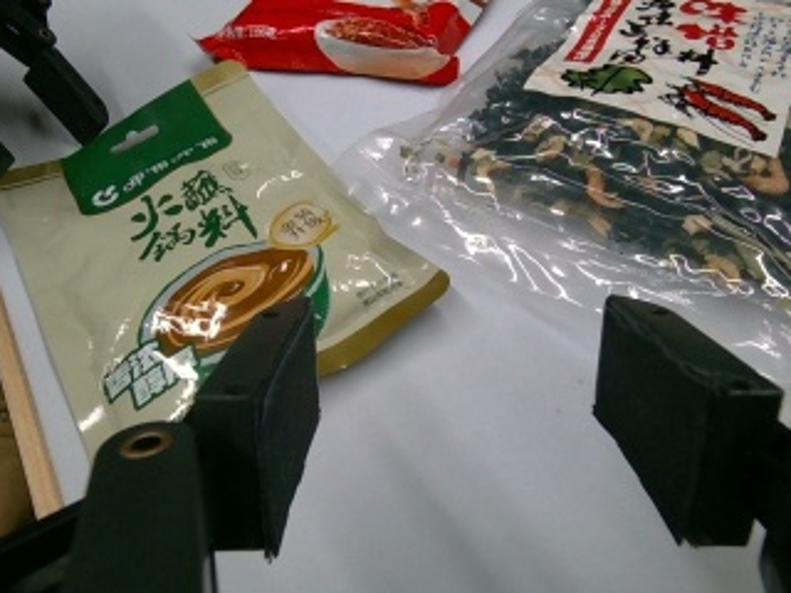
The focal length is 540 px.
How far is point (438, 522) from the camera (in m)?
0.153
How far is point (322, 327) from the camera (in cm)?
18.1
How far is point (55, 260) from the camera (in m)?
0.223
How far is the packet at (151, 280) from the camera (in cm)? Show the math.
Actual size: about 12.6 cm
Endpoints: (43, 335), (339, 187)
Apparent size = sqrt((339 - 43)^2 + (335 - 187)^2) = 331 px
Distance = focal length * actual size / apparent size = 540 * 12.6 / 331 = 20.6 cm
